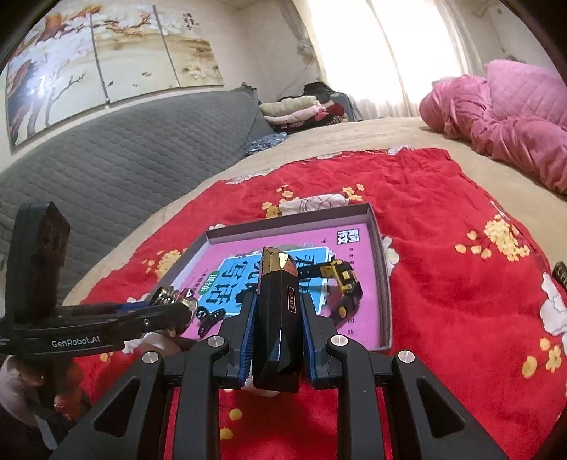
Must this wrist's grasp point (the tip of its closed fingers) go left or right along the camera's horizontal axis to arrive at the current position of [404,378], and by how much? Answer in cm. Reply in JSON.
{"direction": "right", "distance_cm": 4.0}

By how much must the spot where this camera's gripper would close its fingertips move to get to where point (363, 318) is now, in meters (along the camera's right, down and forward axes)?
(0.074, 0.032, 0.050)

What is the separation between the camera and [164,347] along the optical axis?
18.8 centimetres

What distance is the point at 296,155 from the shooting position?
34.91 inches

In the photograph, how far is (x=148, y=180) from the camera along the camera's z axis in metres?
0.822

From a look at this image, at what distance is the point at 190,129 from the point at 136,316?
123.2 cm

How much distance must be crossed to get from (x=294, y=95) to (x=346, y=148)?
216.9cm

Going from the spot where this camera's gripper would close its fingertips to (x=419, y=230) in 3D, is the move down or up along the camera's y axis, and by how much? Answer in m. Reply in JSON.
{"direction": "up", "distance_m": 0.054}

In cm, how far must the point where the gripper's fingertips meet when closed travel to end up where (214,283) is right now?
20.0

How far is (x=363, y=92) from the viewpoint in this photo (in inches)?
81.71

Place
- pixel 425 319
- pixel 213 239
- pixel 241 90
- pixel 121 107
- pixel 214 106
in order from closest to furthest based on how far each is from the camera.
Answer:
pixel 425 319 < pixel 213 239 < pixel 121 107 < pixel 214 106 < pixel 241 90

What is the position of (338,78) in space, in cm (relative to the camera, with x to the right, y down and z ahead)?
(72.9, -204.3, 207.4)

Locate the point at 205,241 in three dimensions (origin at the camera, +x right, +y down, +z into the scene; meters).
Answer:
(-0.143, -0.002, 0.405)

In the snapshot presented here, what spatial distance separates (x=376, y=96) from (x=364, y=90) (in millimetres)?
169

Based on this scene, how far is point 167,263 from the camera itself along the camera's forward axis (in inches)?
16.00

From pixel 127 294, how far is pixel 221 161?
3.500 feet

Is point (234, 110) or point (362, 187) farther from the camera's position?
point (234, 110)

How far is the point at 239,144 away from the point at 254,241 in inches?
49.31

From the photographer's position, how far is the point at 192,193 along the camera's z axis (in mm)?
913

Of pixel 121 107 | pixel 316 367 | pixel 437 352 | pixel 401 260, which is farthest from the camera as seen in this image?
pixel 121 107

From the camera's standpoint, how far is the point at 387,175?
437 millimetres

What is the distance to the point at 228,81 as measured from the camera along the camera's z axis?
164.5 cm

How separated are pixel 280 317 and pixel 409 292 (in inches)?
6.22

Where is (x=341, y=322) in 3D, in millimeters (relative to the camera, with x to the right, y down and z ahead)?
(55, 71, 179)

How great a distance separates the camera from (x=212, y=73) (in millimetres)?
1450

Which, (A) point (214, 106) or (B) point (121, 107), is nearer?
(B) point (121, 107)

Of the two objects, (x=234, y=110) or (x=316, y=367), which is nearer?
(x=316, y=367)
